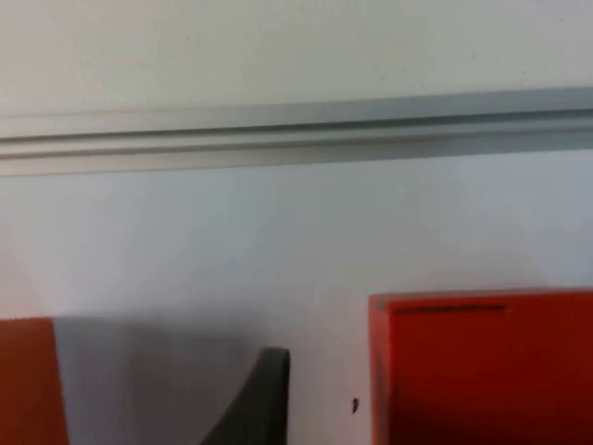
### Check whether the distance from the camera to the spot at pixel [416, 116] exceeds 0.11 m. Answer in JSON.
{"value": true}

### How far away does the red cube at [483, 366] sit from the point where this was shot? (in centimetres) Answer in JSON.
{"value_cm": 10.8}

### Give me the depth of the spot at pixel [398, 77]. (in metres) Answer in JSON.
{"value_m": 0.165}

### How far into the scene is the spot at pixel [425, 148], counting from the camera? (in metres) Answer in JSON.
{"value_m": 0.160}

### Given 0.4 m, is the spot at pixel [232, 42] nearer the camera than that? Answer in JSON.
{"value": true}

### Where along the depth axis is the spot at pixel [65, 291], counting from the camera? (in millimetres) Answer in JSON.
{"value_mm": 164}

